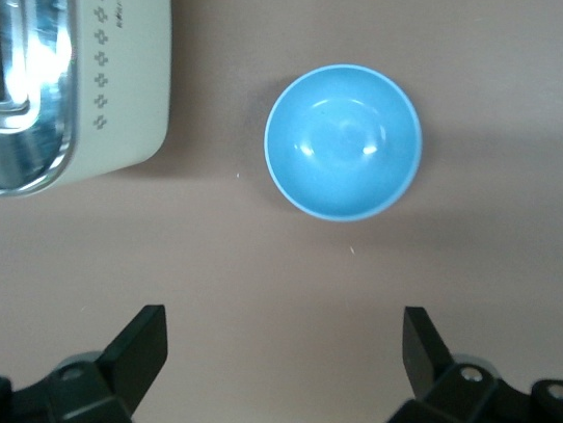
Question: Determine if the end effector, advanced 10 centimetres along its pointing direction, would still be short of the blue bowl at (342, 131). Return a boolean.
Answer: True

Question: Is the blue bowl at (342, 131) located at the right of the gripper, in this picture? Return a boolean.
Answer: True

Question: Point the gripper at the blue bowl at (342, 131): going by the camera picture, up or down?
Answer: Up.

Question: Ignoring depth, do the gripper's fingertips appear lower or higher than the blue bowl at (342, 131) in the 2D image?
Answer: Lower.

